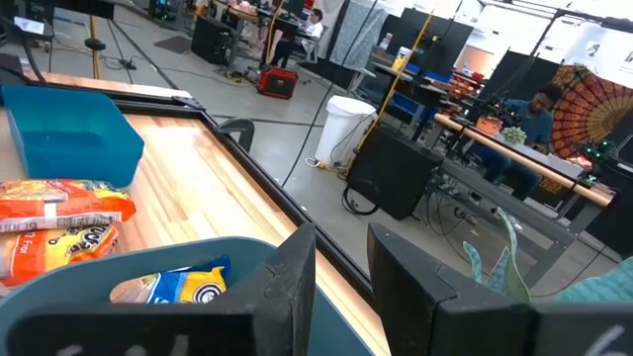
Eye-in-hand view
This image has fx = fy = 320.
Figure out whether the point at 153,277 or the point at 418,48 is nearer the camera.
the point at 153,277
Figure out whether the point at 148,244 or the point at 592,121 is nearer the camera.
the point at 148,244
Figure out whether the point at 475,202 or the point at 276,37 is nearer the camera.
the point at 475,202
